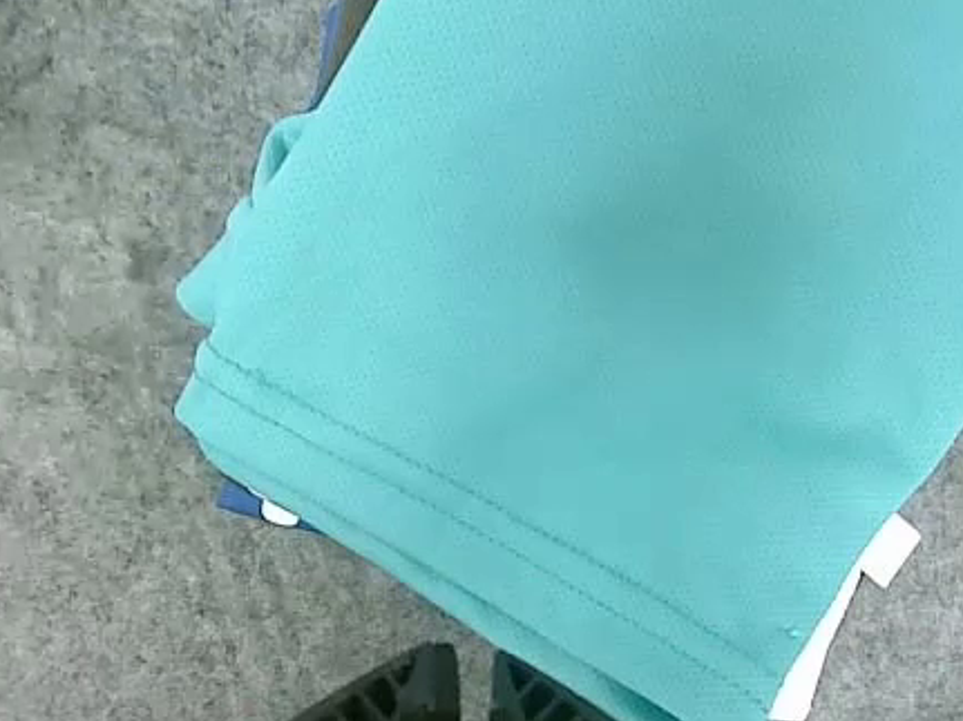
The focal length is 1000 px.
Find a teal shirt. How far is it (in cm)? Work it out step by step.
Position in the image: (687, 311)
Opposite edges: (353, 47), (944, 454)
Span in pixels = √((944 − 353)² + (454 − 47)²) = 718 px
Real span ≈ 14.0 cm
Distance from the camera = focal length × real span / span in pixels = 1000 × 14.0 / 718 = 19.5 cm
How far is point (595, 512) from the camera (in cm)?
20.0
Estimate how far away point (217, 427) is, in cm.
21.0
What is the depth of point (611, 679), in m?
0.198
